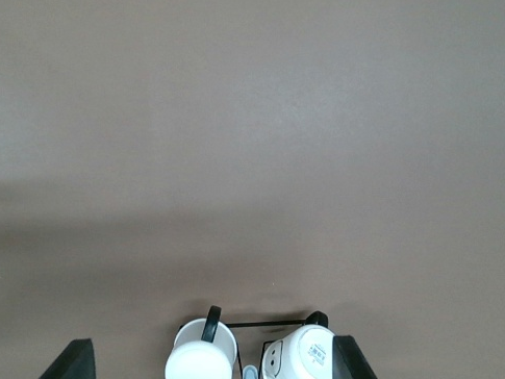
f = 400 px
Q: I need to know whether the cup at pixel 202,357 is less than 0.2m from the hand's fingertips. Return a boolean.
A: false
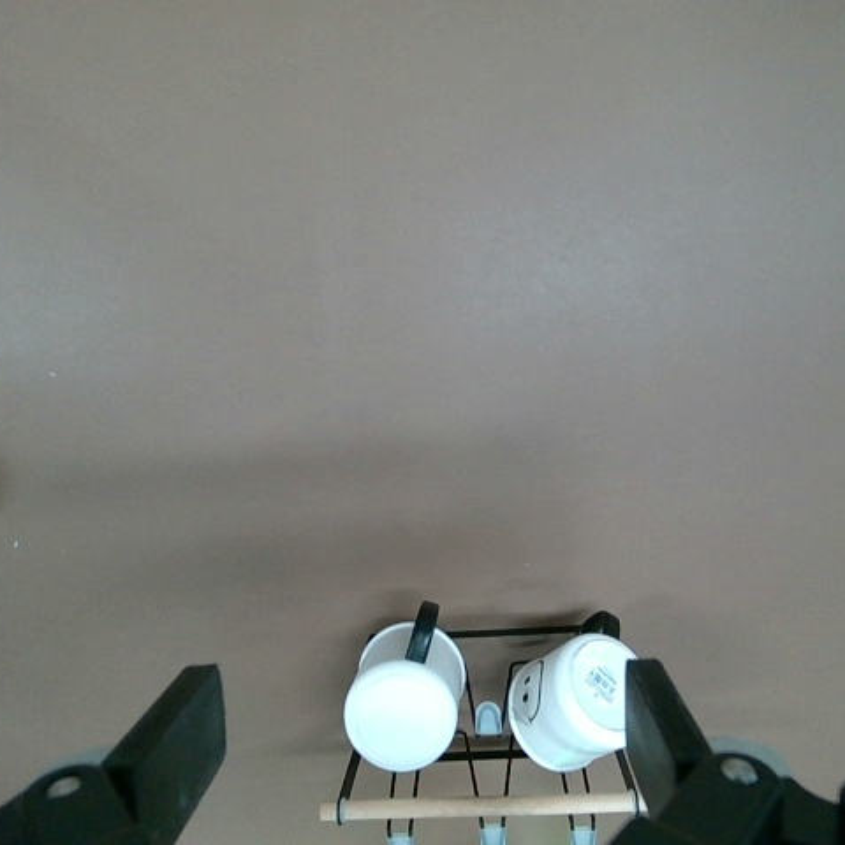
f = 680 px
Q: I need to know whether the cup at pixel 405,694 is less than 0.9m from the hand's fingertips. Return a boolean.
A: true
